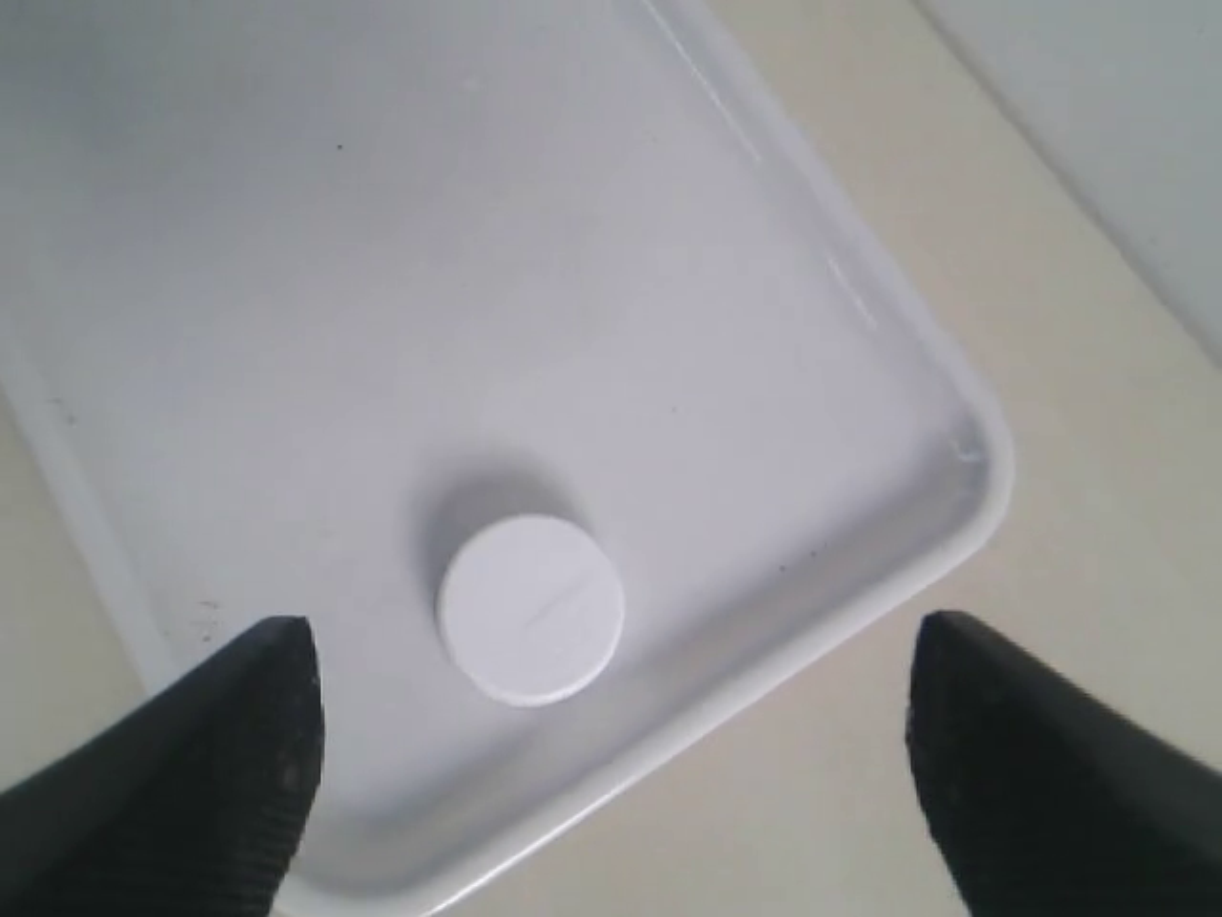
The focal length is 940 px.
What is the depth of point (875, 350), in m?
0.245
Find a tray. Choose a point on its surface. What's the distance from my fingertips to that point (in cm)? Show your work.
Where the fingertips would meet: at (619, 686), depth: about 12.0 cm
Tray: at (371, 281), depth: about 23.3 cm
Forward = object depth - fingertip depth = 23.3 - 12.0 = 11.3 cm
Right of the fingertips: about -6.0 cm
Down from the fingertips: about -6.8 cm
Distance = sqrt(forward^2 + right^2 + down^2) = sqrt(11.3^2 + (-6.0)^2 + (-6.8)^2) = 14.5 cm
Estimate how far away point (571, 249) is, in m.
0.244
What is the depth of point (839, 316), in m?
0.248
